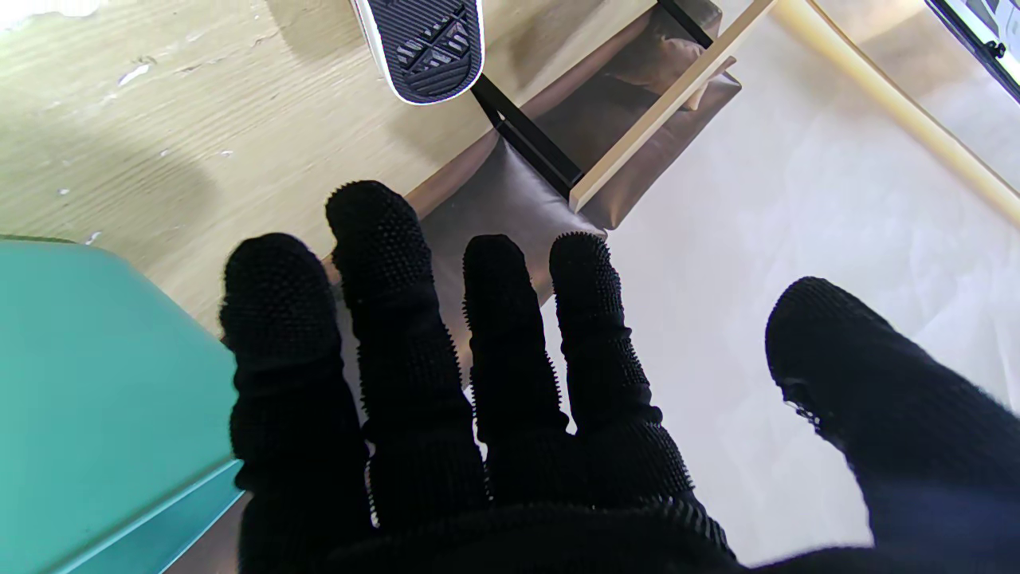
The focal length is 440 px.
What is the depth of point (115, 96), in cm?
18.5
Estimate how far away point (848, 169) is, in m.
0.74
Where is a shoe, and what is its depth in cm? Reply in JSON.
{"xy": [423, 33], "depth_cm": 22.3}
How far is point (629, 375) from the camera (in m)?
0.12
